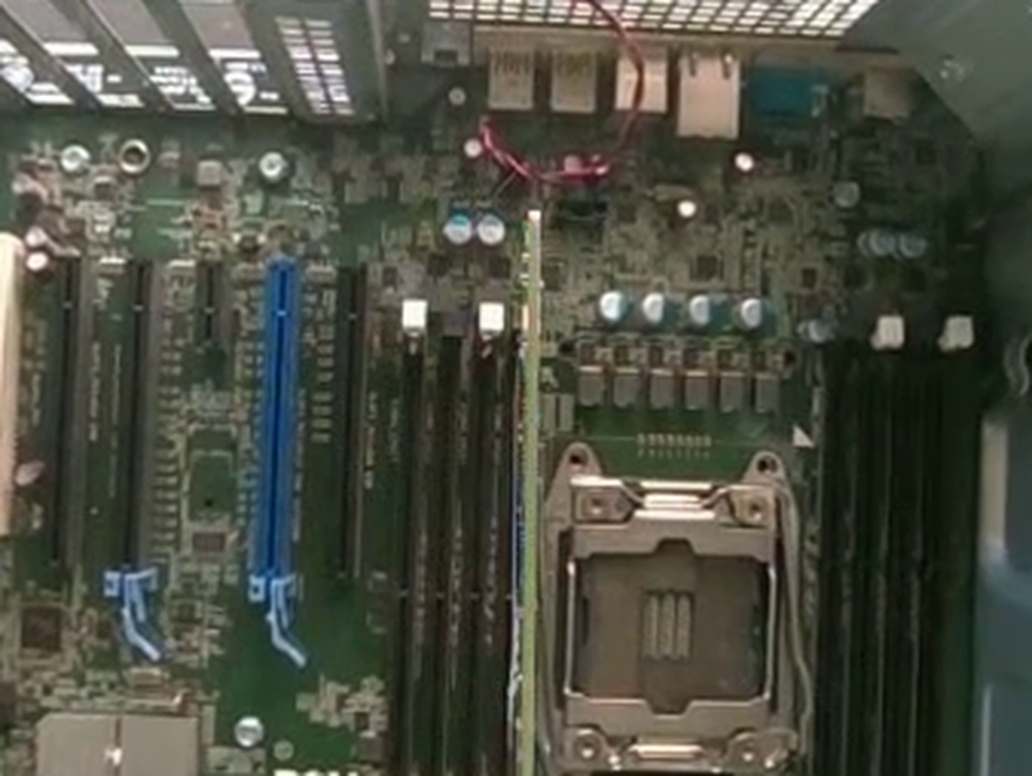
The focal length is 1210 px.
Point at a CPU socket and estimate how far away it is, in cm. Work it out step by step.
Position in the image: (673, 667)
Endpoints: (671, 771), (681, 481)
Apparent size = √((681 - 671)² + (771 - 481)²) = 290 px
Actual size ≈ 8.4 cm
Depth = focal length × actual size / apparent size = 1210 × 8.4 / 290 = 35.0 cm
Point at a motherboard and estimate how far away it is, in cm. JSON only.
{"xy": [416, 484], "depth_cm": 34.8}
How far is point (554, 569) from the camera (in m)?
0.348
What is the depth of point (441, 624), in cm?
34.5
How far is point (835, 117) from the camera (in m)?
0.357
